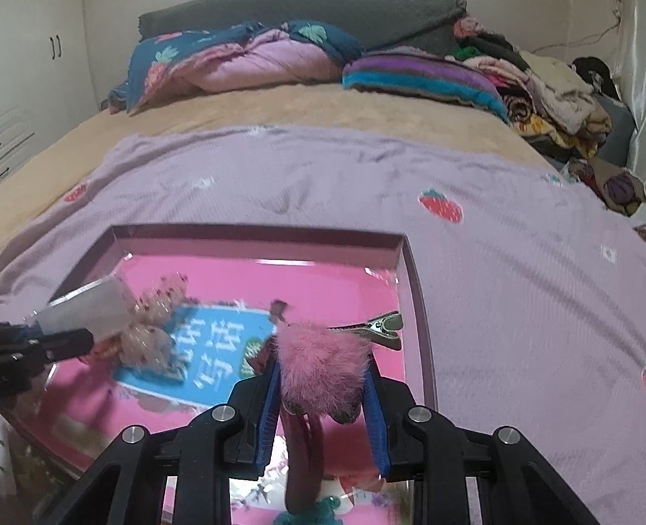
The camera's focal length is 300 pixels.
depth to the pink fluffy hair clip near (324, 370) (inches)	4.0
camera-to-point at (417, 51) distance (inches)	39.9
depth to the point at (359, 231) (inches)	10.0
